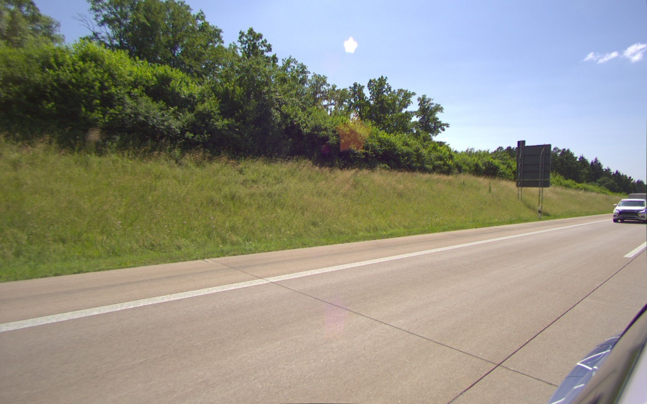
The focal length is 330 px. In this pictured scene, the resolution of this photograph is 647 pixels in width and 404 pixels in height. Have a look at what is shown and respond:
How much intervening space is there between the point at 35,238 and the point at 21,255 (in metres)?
0.68

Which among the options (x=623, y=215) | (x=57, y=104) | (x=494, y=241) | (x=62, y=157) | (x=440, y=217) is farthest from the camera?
(x=623, y=215)

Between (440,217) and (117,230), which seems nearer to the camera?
(117,230)

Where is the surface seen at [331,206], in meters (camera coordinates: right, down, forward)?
(0.59, 0.41, 16.83)

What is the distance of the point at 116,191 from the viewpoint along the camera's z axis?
39.8 feet

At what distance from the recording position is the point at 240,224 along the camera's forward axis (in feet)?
40.9

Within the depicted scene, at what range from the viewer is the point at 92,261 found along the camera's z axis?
8.08 meters

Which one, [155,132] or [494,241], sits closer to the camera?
[494,241]

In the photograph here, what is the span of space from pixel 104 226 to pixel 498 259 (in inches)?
437

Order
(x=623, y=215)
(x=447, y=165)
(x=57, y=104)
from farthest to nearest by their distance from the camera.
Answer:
(x=447, y=165)
(x=623, y=215)
(x=57, y=104)

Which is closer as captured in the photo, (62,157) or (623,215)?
(62,157)

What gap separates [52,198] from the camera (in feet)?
33.9

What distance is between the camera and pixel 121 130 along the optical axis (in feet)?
51.9

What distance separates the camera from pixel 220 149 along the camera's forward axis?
1870 centimetres

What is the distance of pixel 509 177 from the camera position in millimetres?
49610

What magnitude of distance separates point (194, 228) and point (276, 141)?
40.0 ft

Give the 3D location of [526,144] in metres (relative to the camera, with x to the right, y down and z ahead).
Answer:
(23.01, -5.72, 37.13)

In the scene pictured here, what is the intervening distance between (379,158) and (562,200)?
99.2ft

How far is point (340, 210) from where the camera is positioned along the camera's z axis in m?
17.0

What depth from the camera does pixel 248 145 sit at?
67.2 feet

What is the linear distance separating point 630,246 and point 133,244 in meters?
15.4

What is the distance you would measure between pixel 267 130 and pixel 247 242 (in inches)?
513

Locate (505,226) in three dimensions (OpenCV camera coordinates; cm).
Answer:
(1010, 148, 1815)
